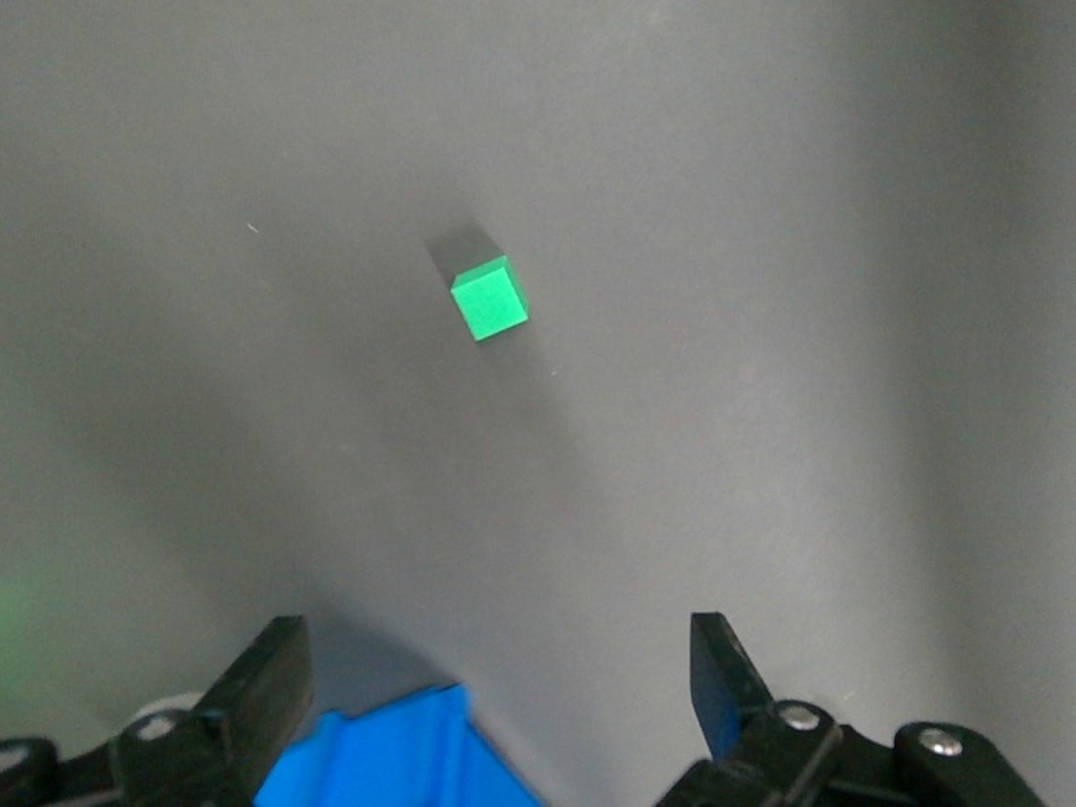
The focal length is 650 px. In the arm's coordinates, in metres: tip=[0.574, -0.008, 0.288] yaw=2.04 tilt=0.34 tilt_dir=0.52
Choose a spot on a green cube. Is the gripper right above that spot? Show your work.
Green cube: pixel (490, 301)
Where the gripper would land: (517, 320)
Gap right in the picture ≈ -0.016 m
Gap up in the picture ≈ 0.022 m
Picture right, in the arm's axes = (cos(yaw), sin(yaw)) = (cos(2.04), sin(2.04)) = (-0.452, 0.892)
Picture up, in the arm's axes = (-sin(yaw), cos(yaw)) = (-0.892, -0.452)
Move = gap right × picture right + gap up × picture up = -0.016 × (-0.452, 0.892) + 0.022 × (-0.892, -0.452) = (-0.012, -0.024) m
Goal = tip + move = (0.574, -0.008) + (-0.012, -0.024) = (0.562, -0.032) m
Length of the move = √((-0.012)² + (-0.024)²) = 0.027 m
Lined up (within 0.02 m)? 0.027 ≥ 0.02, so no
